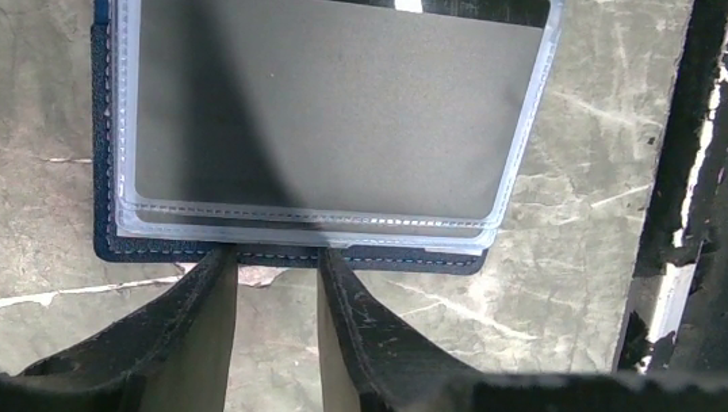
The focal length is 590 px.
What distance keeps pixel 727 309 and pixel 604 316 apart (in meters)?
0.044

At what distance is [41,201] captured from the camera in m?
0.133

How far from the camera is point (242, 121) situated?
123 mm

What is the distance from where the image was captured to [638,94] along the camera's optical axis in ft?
0.526

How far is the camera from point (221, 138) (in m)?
0.123

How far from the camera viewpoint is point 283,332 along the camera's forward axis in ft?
0.549

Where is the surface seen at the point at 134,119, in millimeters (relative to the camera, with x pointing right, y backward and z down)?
(-48, -117, -18)

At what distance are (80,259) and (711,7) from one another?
0.561ft

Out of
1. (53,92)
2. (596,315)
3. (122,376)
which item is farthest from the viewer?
(596,315)

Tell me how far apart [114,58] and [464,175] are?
8.3 centimetres

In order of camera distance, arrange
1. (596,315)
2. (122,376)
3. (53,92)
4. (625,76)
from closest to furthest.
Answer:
(122,376) → (53,92) → (625,76) → (596,315)

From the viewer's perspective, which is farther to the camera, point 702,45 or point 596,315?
point 596,315

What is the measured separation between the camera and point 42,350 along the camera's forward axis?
151 millimetres

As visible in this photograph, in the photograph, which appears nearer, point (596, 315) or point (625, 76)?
point (625, 76)

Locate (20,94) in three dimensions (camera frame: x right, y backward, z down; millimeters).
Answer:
(-76, -121, -25)

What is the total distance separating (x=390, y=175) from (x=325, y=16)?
0.039 meters

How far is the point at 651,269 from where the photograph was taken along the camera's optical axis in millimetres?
190

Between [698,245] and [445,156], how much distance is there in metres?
0.099

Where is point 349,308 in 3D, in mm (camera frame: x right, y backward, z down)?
(-3, -101, 17)

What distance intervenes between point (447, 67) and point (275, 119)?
0.128 ft

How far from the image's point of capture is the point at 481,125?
13.7 cm

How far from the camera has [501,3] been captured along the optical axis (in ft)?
0.414

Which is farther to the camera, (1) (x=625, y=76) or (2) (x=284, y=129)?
(1) (x=625, y=76)
